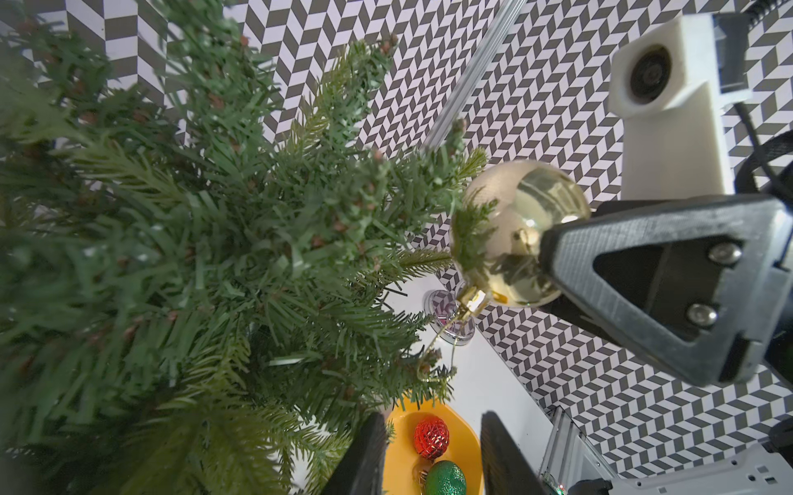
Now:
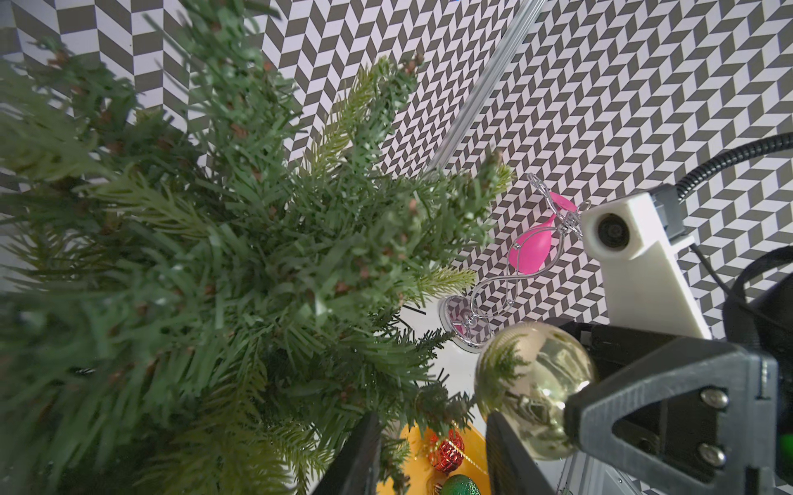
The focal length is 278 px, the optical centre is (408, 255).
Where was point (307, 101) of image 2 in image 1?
[288, 93]
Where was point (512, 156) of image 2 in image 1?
[494, 153]
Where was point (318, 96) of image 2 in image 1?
[300, 89]
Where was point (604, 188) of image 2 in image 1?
[580, 184]
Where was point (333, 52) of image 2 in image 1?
[315, 45]
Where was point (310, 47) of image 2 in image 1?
[291, 39]
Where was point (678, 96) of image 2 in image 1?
hidden
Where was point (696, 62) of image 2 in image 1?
hidden
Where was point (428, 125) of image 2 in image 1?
[411, 121]
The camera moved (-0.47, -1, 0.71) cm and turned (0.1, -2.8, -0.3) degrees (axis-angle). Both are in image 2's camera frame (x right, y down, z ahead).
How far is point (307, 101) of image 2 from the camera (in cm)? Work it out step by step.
Match in image 1: (288, 93)
Lens distortion: small, but non-square pixels can throw off triangulation
Depth ≈ 42.9 cm
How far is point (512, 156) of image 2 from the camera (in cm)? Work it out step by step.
Match in image 1: (494, 153)
Lens distortion: small
With the camera's turn undone = (494, 153) rotated by (-0.1, 2.8, 0.3) degrees = (510, 152)
Disparity in y = 152 - 156 = -4 px, too small to triangulate
Depth ≈ 66.4 cm
